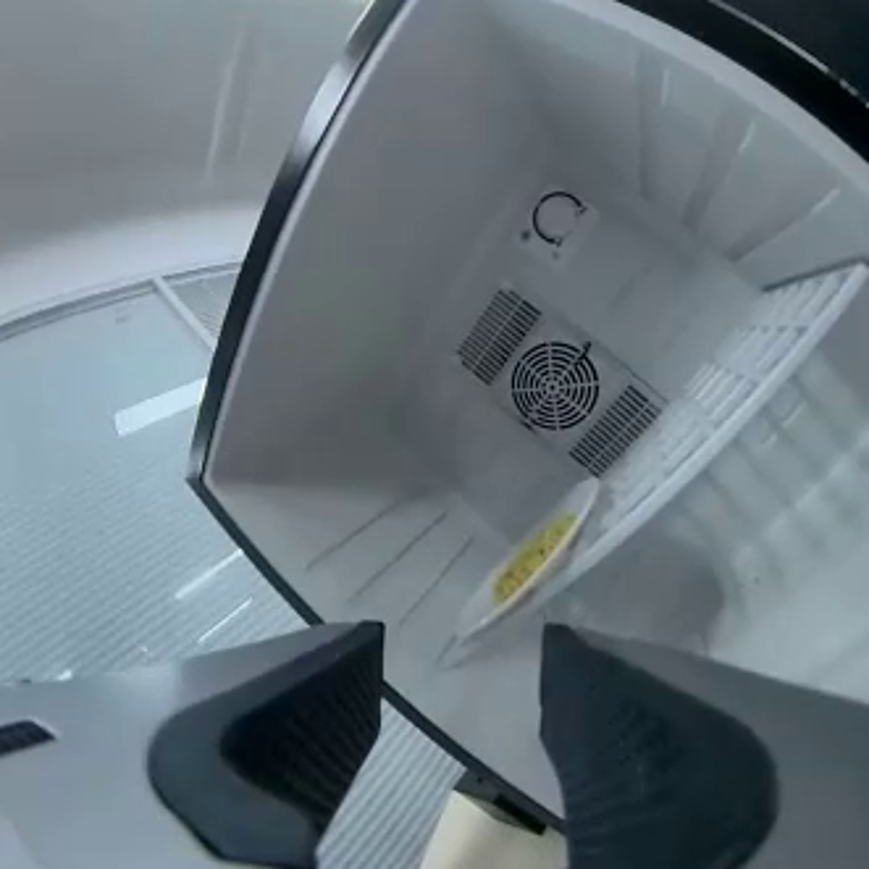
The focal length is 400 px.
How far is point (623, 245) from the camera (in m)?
0.307
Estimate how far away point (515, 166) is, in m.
0.299
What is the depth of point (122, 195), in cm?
137.3
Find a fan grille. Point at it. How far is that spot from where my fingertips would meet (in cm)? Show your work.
Where the fingertips would meet: at (439, 626), depth ≈ 10.7 cm
Fan grille: at (552, 381), depth ≈ 35.2 cm
Ahead = object depth - fingertip depth = 35.2 - 10.7 = 24.5 cm
Right of the fingertips ≈ 8.7 cm
Down from the fingertips ≈ -10.5 cm
Straight-line distance = sqrt(ahead^2 + right^2 + down^2) = sqrt(24.5^2 + 8.7^2 + (-10.5)^2) = 28.0 cm
